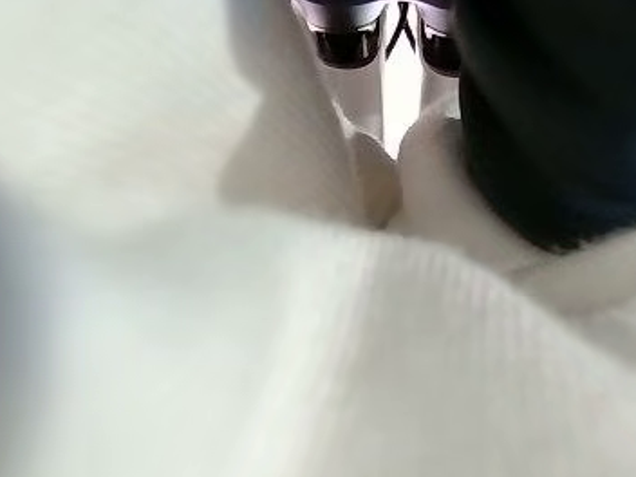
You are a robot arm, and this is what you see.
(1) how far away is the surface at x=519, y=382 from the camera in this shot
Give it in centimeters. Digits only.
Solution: 6.4
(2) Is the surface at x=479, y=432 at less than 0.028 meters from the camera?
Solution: no
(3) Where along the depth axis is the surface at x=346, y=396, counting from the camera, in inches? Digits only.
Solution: 2.7
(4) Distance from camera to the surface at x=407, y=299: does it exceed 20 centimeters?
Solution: no
